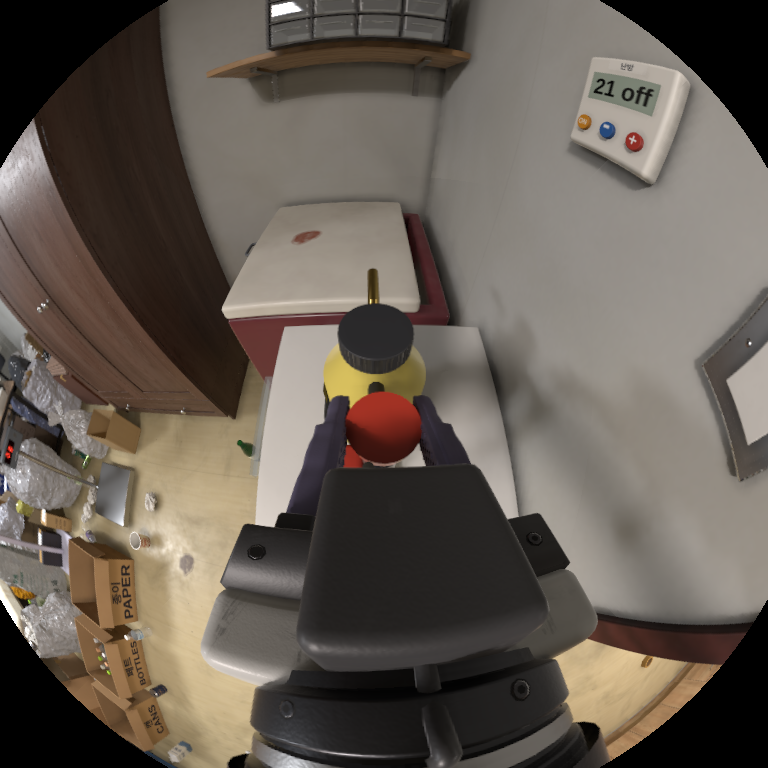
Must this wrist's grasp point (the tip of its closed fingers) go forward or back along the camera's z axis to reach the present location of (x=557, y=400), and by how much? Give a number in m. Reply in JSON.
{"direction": "forward", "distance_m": 0.107}

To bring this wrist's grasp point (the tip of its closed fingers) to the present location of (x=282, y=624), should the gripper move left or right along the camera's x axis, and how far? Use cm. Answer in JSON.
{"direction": "left", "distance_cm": 1.7}

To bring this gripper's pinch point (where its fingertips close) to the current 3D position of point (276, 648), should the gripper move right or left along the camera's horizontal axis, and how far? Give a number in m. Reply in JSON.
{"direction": "left", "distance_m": 0.017}

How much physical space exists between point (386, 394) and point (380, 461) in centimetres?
3.7

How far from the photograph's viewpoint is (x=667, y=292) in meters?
0.11

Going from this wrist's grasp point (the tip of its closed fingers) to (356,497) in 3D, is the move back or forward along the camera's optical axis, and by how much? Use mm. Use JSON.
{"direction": "back", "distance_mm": 127}

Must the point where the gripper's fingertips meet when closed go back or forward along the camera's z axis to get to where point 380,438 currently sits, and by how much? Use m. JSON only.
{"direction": "back", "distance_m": 0.036}

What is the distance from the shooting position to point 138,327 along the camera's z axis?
586 mm

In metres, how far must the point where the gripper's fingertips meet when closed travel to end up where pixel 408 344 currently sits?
0.07

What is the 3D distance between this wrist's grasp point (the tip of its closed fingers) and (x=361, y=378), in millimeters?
76

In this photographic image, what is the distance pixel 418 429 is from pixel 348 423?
36 mm

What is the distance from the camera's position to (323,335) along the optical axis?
481 mm

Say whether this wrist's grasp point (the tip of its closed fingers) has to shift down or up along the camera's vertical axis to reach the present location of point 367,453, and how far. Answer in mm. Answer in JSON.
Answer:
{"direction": "down", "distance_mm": 19}

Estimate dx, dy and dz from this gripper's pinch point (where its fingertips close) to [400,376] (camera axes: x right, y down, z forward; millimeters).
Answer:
(17, -22, 78)

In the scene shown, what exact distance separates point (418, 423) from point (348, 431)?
37 mm

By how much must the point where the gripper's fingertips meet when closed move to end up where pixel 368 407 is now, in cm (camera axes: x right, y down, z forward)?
(-0.6, -0.3, -2.8)

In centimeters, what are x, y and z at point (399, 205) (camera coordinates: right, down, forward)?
(5.8, -67.0, 84.0)

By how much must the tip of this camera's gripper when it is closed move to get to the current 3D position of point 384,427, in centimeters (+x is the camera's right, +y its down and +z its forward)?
(0.2, 0.7, -3.3)

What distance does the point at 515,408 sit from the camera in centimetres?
37.8

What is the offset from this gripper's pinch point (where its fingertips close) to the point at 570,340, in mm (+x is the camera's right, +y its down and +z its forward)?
(214, -64, 79)
